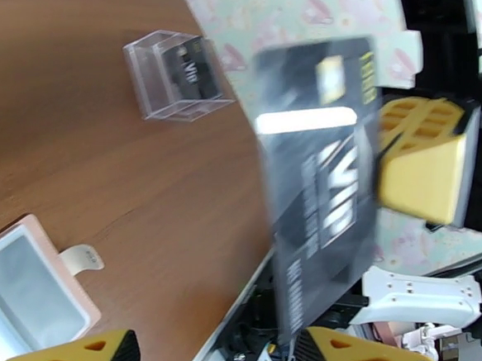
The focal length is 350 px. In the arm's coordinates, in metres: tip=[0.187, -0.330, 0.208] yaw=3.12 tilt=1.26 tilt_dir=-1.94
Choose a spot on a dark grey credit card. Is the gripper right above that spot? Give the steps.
Dark grey credit card: pixel (321, 180)
Spot straight below the gripper: (28, 344)
Offset right in the picture ≈ -0.007 m (measured parallel to the ground, though from here the point appears right of the landing spot)
Offset up in the picture ≈ 0.034 m
Picture right, in the arm's axes = (cos(yaw), sin(yaw)) = (cos(3.12), sin(3.12)) = (-1.000, 0.022)
Picture up, in the arm's axes = (-sin(yaw), cos(yaw)) = (-0.022, -1.000)
Move = offset right × picture right + offset up × picture up = -0.007 × (-1.000, 0.022) + 0.034 × (-0.022, -1.000) = (0.006, -0.034) m
Target = tip + move = (0.187, -0.330) + (0.006, -0.034) = (0.193, -0.364) m
Distance to move = √(0.006² + (-0.034)²) = 0.035 m
Lined up (within 0.02 m)? 0.035 ≥ 0.02, so no
